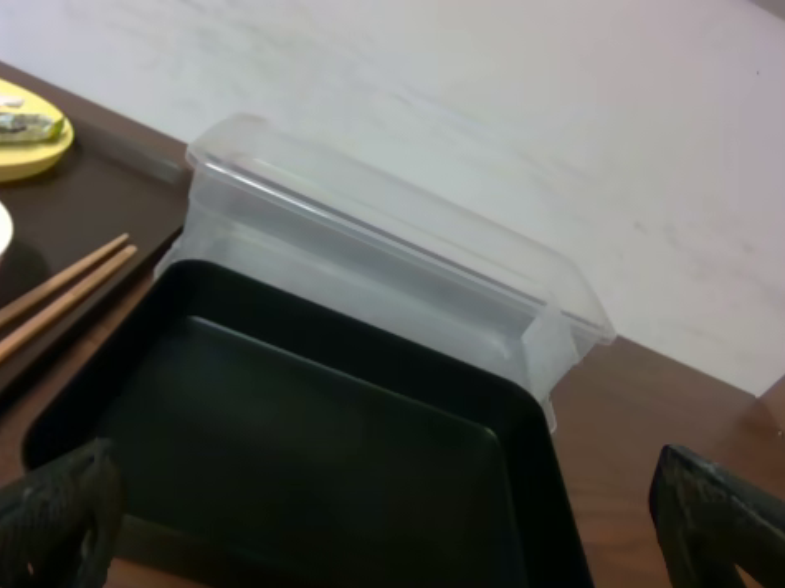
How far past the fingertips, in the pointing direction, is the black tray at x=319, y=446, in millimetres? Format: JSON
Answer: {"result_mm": 180}
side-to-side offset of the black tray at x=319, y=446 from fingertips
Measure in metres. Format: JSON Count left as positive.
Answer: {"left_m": 0.037}
